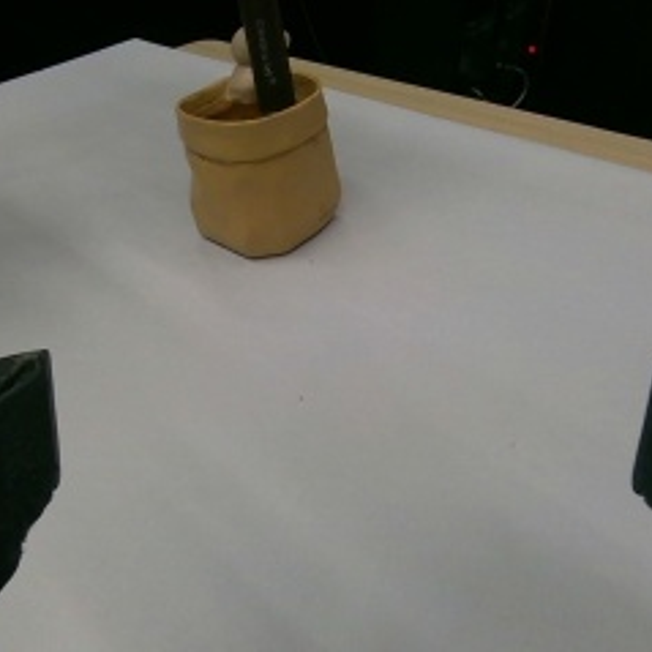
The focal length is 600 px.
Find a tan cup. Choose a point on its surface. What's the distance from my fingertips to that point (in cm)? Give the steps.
Where the fingertips would meet: at (332, 359), depth ≈ 11.2 cm
Tan cup: at (263, 175), depth ≈ 29.1 cm
Ahead = object depth - fingertip depth = 29.1 - 11.2 = 17.9 cm
Right of the fingertips ≈ -2.0 cm
Down from the fingertips ≈ -7.9 cm
Total distance = √(ahead² + right² + down²) = √(17.9² + (-2.0)² + (-7.9)²) = 19.7 cm
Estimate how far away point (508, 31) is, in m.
1.57
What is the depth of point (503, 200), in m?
0.35
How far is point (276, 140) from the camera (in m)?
0.28
